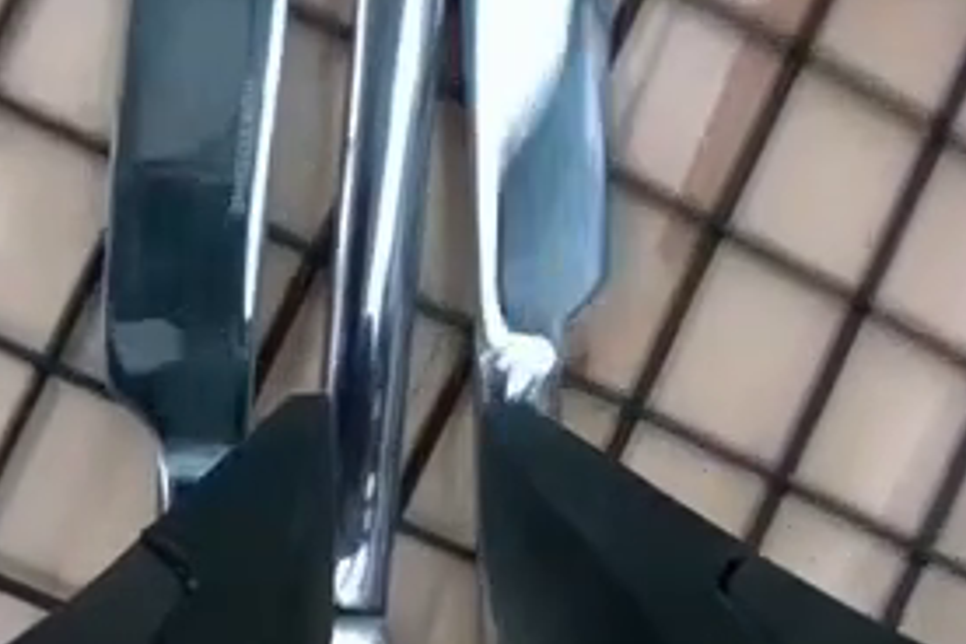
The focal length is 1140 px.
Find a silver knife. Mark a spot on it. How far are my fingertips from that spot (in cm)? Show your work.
Where the fingertips would meet: at (424, 473), depth ≈ 11.0 cm
Silver knife: at (208, 22), depth ≈ 14.0 cm
Forward = object depth - fingertip depth = 14.0 - 11.0 = 3.0 cm
Right of the fingertips ≈ -2.4 cm
Down from the fingertips ≈ -5.0 cm
Straight-line distance = sqrt(forward^2 + right^2 + down^2) = sqrt(3.0^2 + (-2.4)^2 + (-5.0)^2) = 6.3 cm
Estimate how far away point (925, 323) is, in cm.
16.3
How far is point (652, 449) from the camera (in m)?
0.16
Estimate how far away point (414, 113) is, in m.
0.15
